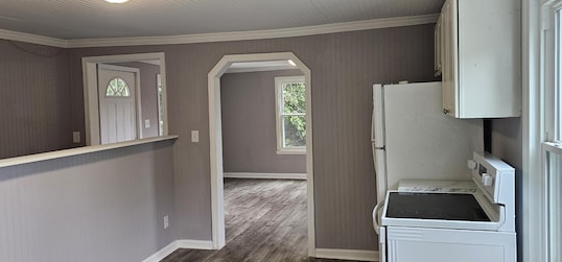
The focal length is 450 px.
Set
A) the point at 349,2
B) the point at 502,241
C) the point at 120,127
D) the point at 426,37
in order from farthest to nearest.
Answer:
1. the point at 120,127
2. the point at 426,37
3. the point at 349,2
4. the point at 502,241

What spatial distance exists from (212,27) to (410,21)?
1.64 meters

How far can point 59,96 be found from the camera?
4309 mm

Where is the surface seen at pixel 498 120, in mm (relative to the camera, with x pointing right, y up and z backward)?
(1266, 61, -2618)

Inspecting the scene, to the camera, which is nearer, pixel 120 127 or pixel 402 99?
pixel 402 99

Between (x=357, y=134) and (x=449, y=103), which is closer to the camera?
(x=449, y=103)

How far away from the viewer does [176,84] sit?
4.24 meters

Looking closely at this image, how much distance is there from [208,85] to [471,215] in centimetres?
267

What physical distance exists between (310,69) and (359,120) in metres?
0.62

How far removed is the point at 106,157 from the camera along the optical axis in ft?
10.8

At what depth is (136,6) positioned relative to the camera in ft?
9.65

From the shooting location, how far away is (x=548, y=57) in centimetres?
188

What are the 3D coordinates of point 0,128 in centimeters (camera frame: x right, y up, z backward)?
(-236, 2, -372)

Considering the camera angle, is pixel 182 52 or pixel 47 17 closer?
pixel 47 17

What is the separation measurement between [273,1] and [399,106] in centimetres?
111

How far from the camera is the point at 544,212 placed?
6.34 feet

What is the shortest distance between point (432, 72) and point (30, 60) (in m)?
3.50

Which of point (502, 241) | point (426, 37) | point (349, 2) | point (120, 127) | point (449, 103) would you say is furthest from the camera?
point (120, 127)

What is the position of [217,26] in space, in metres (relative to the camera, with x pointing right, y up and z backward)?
(-0.53, 0.88, -3.75)

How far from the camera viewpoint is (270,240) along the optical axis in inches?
179

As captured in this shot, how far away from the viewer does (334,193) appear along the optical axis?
397 cm

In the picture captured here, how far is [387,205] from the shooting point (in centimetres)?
253

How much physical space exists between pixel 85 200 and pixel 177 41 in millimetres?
1769
